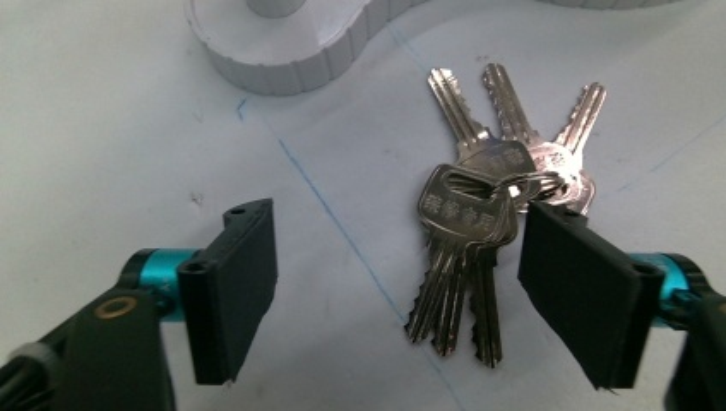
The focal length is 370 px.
I want to know how far the point at <119, 213> is from the camera. A rough figure will do. 5 inches
Which lies at a shorter distance from the camera: the point at <682, 322> or the point at <708, 62>? The point at <682, 322>
The point at <488, 357> further away than the point at <559, 286>? Yes
